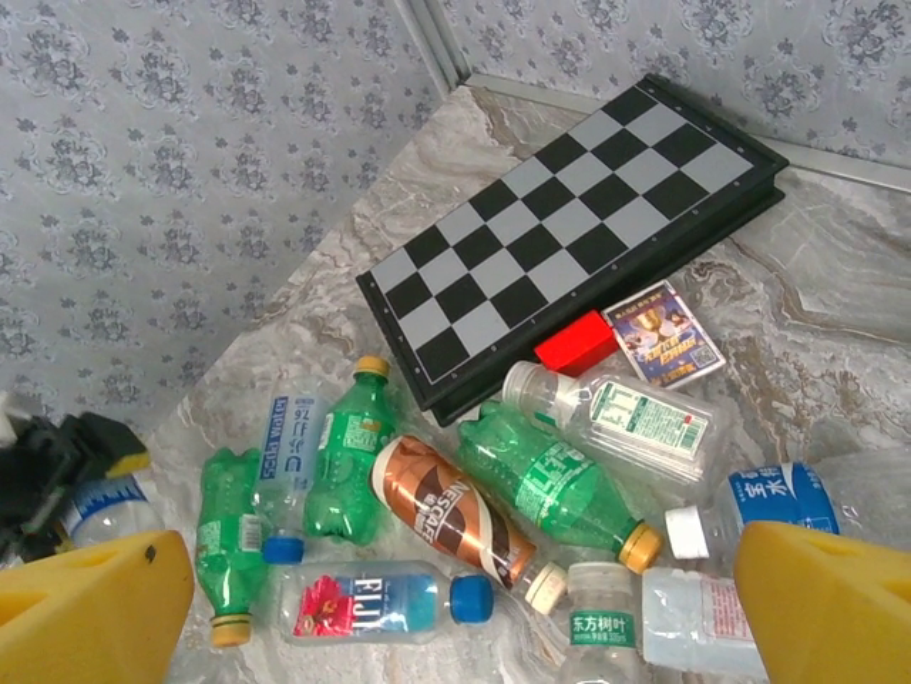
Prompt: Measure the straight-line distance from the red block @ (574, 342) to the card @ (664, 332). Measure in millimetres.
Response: ~70 mm

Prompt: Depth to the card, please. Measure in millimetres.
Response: ~436 mm

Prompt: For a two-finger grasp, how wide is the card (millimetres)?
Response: ~59 mm

